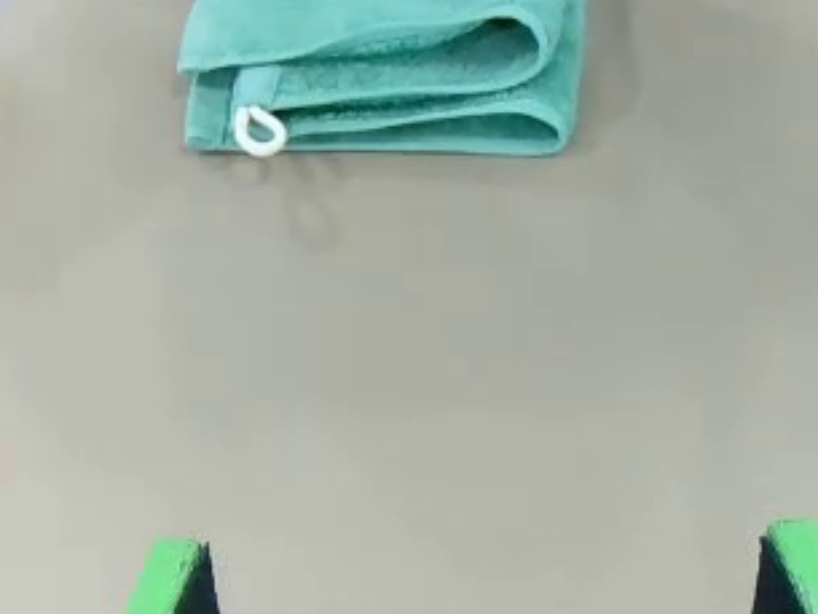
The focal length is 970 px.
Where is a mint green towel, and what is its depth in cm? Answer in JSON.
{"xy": [425, 30], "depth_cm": 41.3}
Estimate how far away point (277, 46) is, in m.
0.42
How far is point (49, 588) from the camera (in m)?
0.33
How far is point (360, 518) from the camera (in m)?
0.34
